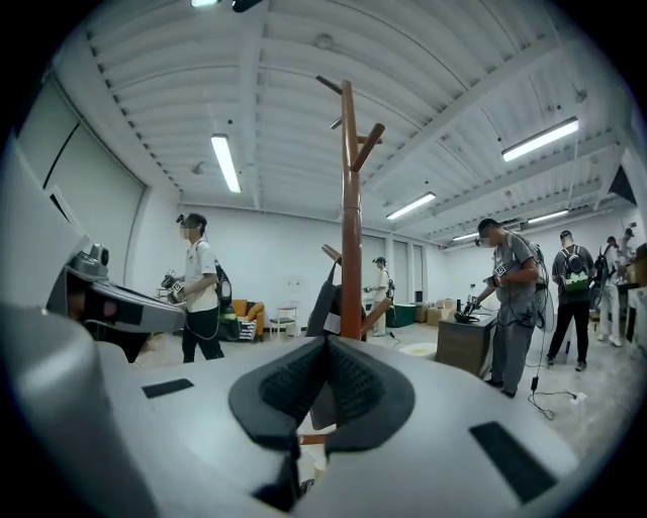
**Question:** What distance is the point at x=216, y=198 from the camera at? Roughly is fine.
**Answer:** 3.3 meters

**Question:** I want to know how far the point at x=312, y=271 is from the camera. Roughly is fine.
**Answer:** 4.4 meters

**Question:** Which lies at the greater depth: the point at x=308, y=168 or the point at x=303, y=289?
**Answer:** the point at x=303, y=289

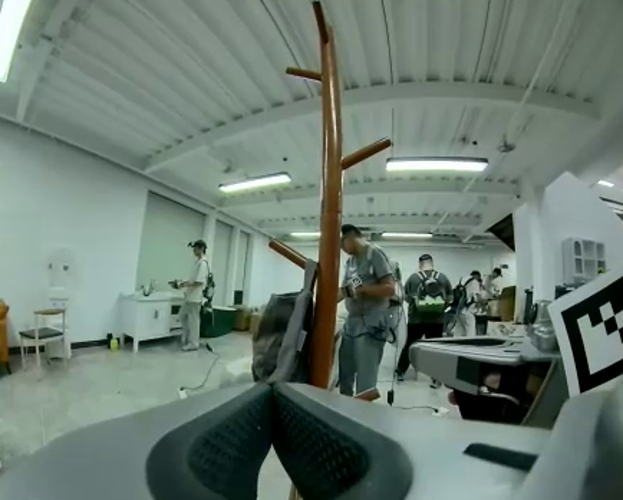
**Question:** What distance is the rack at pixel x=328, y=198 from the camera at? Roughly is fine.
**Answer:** 0.4 meters

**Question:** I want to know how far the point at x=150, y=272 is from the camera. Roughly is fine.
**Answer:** 3.7 meters

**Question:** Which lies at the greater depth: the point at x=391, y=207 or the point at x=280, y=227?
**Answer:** the point at x=280, y=227

